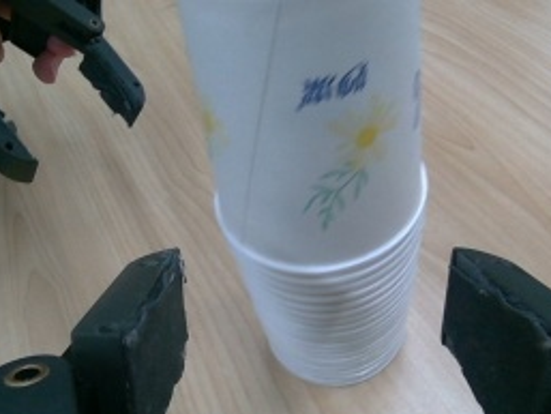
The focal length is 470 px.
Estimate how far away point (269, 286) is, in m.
0.161
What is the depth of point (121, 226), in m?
0.311
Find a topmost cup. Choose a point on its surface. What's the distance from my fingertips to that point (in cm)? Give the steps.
Where the fingertips would meet: pixel (314, 292), depth ≈ 11.2 cm
Topmost cup: pixel (305, 63), depth ≈ 9.7 cm
Ahead = object depth − fingertip depth = 9.7 − 11.2 = -1.5 cm
Right of the fingertips ≈ -0.3 cm
Down from the fingertips ≈ -4.9 cm
Straight-line distance = √(ahead² + right² + down²) = √((-1.5)² + (-0.3)² + (-4.9)²) = 5.1 cm
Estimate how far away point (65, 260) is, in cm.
30.1
